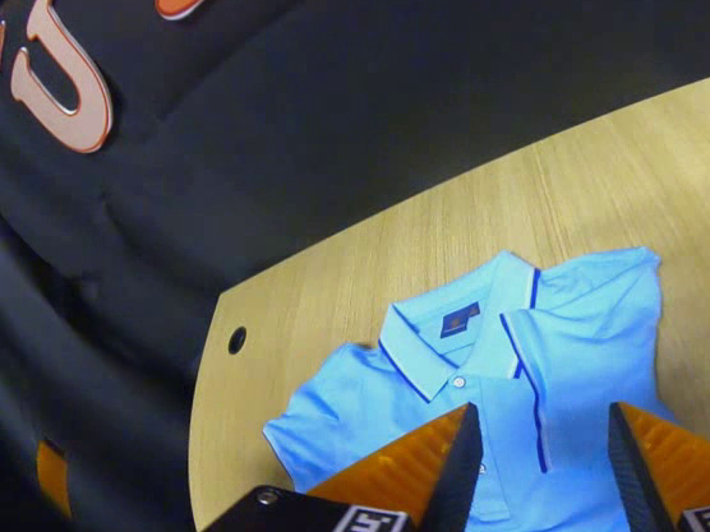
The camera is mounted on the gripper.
The spot at pixel (559, 530): how much farther than the spot at pixel (648, 510)? 12.7 cm
The spot at pixel (393, 378): how much farther than the spot at pixel (544, 429)? 10.9 cm
Given 20 cm, is the spot at pixel (574, 151) nearer the camera than that? no
